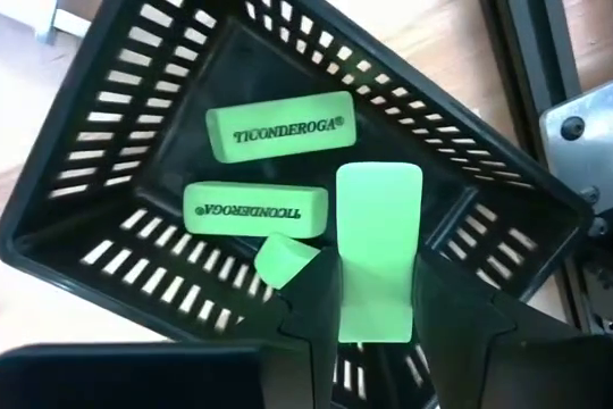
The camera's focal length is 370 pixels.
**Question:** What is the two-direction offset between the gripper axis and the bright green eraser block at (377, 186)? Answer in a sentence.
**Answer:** Translate 0.1 inches left and 1.0 inches up.

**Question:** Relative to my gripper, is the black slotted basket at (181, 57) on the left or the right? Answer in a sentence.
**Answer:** It's left for the black slotted basket.

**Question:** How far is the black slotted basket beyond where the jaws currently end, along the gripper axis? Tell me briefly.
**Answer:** Roughly 1.7 inches.

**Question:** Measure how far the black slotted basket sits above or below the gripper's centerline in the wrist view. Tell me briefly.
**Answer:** Looks like 2.3 inches up.

